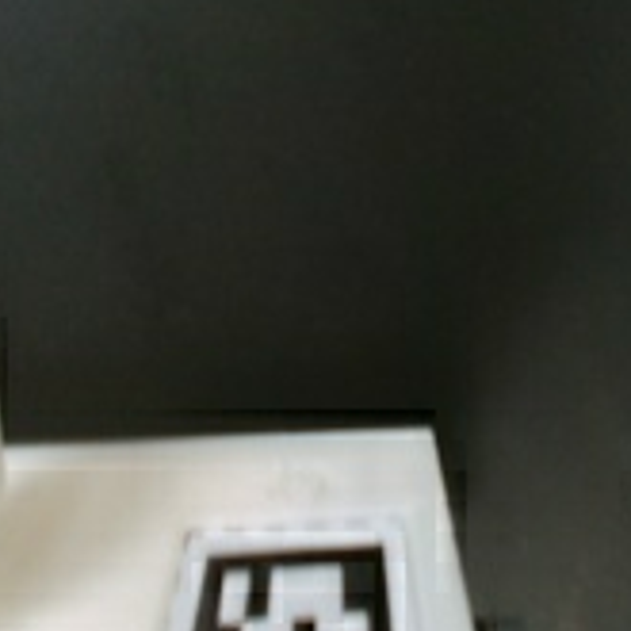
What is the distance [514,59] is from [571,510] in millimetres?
43

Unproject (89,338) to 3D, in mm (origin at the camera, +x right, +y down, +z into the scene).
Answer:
(-35, 2, 97)

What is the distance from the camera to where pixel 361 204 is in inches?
3.62

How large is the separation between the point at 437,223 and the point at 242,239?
3.0 cm

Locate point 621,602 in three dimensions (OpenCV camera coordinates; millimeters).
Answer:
(52, 27, 100)

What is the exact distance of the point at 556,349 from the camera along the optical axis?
0.09m

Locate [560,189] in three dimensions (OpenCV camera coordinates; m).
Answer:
(0.037, -0.011, 0.090)

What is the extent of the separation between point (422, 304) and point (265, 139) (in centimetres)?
2.8

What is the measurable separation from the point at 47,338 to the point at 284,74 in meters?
0.04

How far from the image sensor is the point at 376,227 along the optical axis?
92 millimetres

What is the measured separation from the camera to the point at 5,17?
0.296 feet

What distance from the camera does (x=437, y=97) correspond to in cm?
8.9

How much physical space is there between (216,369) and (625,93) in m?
0.07

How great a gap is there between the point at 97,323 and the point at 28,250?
0.038 ft

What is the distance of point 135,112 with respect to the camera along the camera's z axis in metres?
0.09

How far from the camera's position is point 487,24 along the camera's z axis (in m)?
0.09

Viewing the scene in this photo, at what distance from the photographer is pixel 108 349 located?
9.7 cm

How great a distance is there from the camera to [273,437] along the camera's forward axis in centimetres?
9.2
